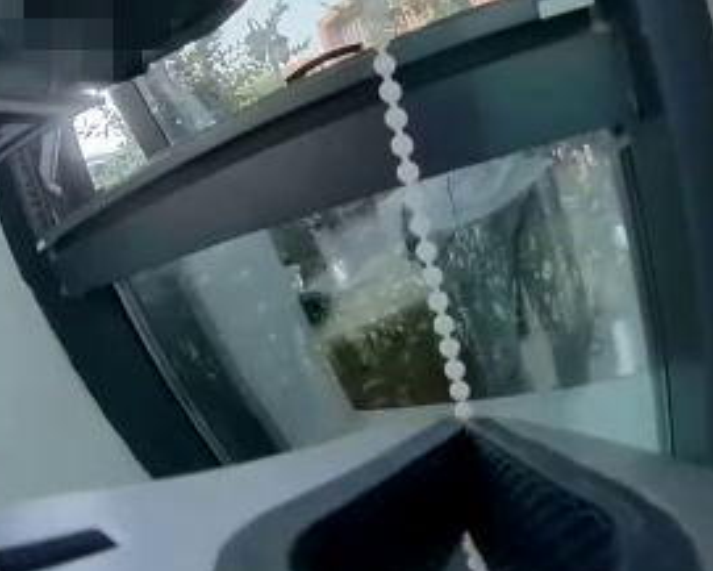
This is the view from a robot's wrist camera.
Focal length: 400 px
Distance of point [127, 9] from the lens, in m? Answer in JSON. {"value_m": 0.106}
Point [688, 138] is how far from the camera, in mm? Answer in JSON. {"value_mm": 138}
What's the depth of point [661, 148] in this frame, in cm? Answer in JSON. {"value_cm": 16.3}
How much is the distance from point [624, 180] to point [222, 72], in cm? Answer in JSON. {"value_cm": 56.6}
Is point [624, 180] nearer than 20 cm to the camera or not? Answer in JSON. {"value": false}
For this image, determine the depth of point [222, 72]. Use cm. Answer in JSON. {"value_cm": 55.5}
